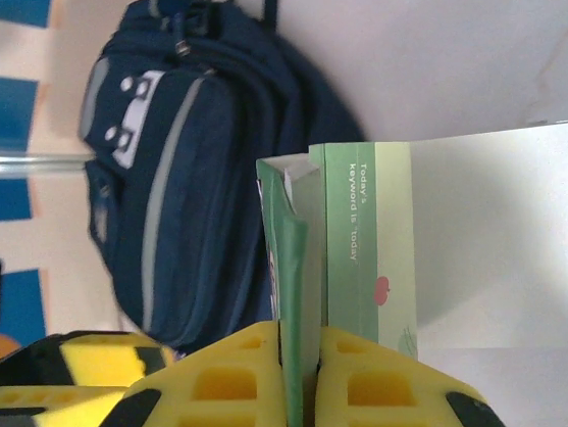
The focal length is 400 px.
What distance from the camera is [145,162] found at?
14.81 inches

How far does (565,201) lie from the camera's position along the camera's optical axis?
12.8 centimetres

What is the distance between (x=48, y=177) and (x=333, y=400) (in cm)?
100.7

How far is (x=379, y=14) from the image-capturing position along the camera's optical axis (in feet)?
0.88

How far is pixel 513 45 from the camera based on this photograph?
0.669 feet

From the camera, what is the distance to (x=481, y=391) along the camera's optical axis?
0.764ft

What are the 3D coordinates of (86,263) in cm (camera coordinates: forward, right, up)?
(88.5, -43.2, -10.8)

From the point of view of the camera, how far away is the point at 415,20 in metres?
0.25

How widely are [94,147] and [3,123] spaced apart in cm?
41.1

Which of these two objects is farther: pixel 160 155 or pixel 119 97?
pixel 119 97

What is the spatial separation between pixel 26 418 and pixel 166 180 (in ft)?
0.62

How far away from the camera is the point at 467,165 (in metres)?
0.14

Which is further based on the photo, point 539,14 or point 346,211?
point 539,14

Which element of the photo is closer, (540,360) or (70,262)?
(540,360)

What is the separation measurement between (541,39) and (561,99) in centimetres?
3.3

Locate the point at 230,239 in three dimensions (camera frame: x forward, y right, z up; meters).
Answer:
(0.312, -0.041, -0.020)

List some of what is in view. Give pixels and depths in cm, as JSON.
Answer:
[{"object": "green booklet", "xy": [365, 242], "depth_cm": 11.9}]

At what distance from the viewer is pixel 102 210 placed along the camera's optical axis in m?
0.49
